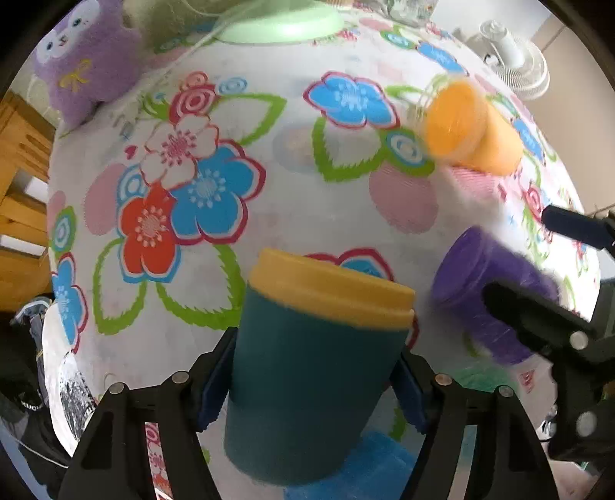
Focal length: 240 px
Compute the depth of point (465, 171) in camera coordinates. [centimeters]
15.9 cm

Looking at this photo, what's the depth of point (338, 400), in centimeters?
7.4 cm

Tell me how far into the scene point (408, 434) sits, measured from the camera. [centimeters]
12.9 cm

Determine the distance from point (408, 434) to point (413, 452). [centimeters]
2.1 cm

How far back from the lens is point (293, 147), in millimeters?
149 mm

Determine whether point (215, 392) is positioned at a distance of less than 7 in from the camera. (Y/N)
Y

